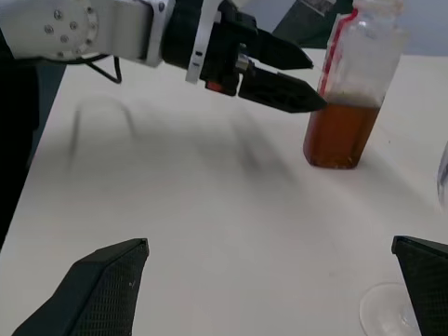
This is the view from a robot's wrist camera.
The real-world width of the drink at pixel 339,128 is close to 5.6 cm.
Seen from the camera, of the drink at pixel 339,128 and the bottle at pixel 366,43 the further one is the drink.
